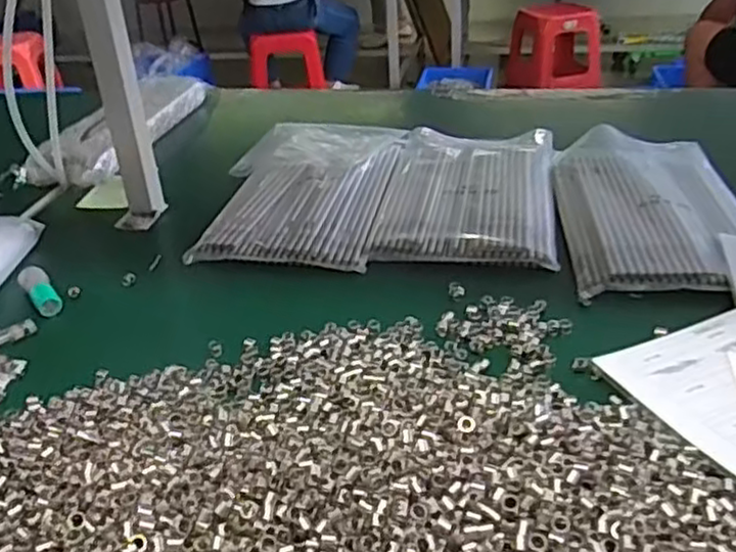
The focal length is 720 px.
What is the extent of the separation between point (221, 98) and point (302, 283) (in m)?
0.642

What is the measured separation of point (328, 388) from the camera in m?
0.543

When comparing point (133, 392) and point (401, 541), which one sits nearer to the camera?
point (401, 541)

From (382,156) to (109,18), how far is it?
344 mm

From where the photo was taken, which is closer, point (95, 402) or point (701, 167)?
point (95, 402)

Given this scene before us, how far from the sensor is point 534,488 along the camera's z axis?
0.422 metres

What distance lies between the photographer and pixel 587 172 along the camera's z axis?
83.5cm

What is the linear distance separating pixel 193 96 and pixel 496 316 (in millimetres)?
761

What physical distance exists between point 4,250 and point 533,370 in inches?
21.17

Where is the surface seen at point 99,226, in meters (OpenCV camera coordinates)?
(-0.311, -0.057, 0.838)

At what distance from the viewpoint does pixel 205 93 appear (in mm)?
1216

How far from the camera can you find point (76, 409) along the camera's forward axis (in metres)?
0.523

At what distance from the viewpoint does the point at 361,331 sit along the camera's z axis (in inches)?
23.79

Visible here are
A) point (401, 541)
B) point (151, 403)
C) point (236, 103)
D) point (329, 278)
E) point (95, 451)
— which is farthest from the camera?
point (236, 103)

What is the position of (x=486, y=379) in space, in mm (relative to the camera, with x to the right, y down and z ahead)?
(87, 77, 533)

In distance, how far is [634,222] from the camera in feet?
2.371

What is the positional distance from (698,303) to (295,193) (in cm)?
43.5

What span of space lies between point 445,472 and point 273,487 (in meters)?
0.105

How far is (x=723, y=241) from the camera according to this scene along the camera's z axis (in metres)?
0.687

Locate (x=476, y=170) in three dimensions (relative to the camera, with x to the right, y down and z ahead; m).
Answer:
(0.129, -0.126, 0.859)

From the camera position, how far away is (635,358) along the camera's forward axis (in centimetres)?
54.3

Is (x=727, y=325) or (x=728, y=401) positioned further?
(x=727, y=325)

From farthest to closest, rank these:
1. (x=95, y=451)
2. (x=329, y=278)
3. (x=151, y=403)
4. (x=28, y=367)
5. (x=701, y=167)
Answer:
(x=701, y=167), (x=329, y=278), (x=28, y=367), (x=151, y=403), (x=95, y=451)
